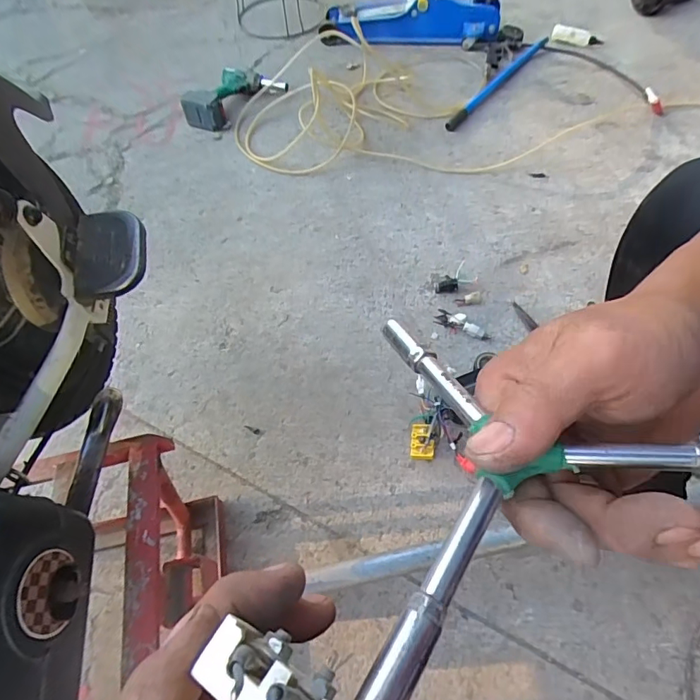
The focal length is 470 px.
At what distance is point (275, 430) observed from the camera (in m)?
0.772

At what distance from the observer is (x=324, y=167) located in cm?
110.6

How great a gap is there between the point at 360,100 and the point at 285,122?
0.207 meters

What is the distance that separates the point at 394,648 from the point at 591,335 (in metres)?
0.121

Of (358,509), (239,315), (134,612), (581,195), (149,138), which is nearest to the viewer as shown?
(134,612)

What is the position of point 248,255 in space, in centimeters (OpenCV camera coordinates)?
(-21.5, -20.0, 99.0)

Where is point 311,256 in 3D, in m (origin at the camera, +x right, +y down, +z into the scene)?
(-0.080, -0.195, 0.973)

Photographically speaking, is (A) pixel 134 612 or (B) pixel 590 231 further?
(B) pixel 590 231

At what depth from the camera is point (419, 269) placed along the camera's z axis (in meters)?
0.938

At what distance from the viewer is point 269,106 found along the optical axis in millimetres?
1217

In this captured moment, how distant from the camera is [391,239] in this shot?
991 mm

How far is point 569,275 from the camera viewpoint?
0.902 m

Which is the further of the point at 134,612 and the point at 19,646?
the point at 134,612

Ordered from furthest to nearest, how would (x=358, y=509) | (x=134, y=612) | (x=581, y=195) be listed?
(x=581, y=195) → (x=358, y=509) → (x=134, y=612)

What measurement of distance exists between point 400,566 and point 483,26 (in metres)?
1.413

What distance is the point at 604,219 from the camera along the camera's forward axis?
38.50 inches

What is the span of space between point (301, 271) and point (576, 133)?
2.456 feet

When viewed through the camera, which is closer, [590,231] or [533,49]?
[590,231]

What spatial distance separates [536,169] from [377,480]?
812mm

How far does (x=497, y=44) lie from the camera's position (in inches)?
51.00

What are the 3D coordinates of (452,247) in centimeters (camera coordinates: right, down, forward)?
(21.2, -21.2, 95.9)

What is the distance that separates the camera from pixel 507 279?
2.989ft

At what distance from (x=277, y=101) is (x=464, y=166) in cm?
52.9
